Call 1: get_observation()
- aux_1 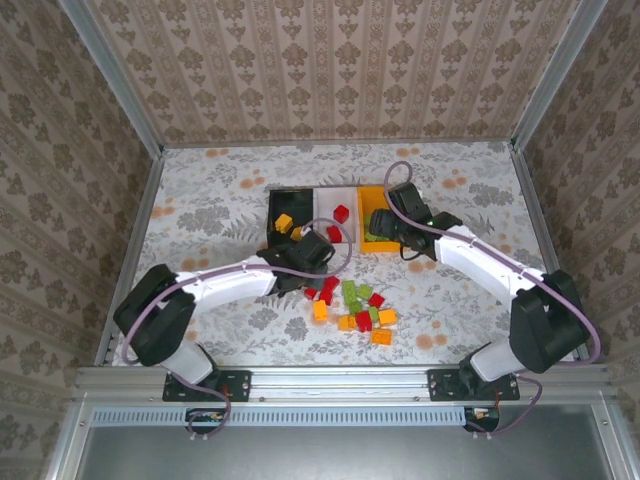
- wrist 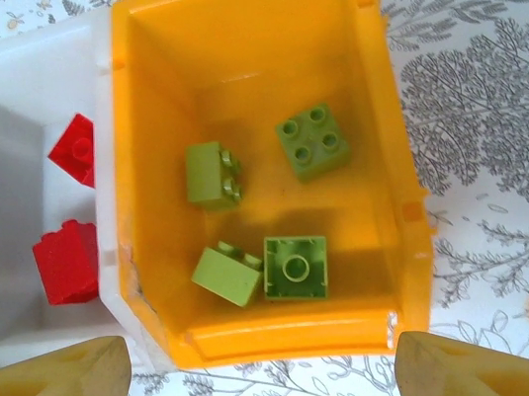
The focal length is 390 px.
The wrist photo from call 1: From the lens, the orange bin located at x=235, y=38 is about 8.1 inches away.
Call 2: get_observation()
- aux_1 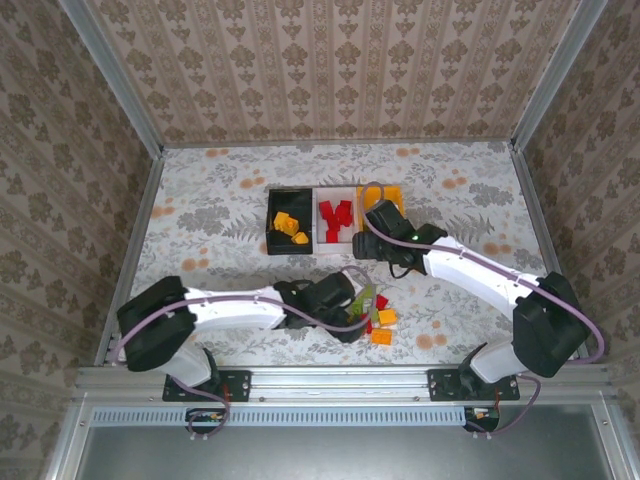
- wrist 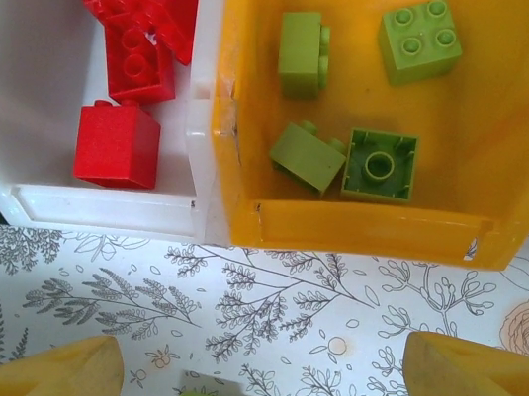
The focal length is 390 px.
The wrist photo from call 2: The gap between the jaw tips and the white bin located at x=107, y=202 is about 4.8 inches.
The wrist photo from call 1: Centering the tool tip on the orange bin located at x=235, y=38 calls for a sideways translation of 0.5 inches to the left.
